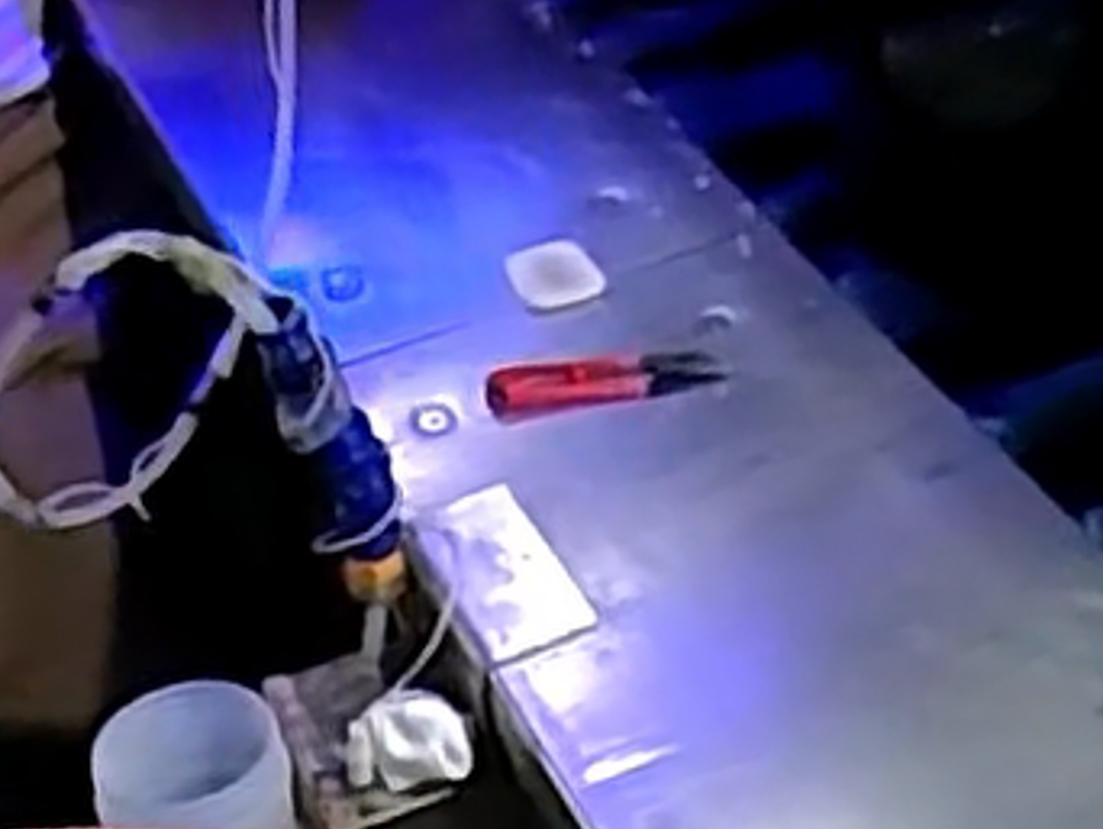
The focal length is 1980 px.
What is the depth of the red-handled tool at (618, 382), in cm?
87.1
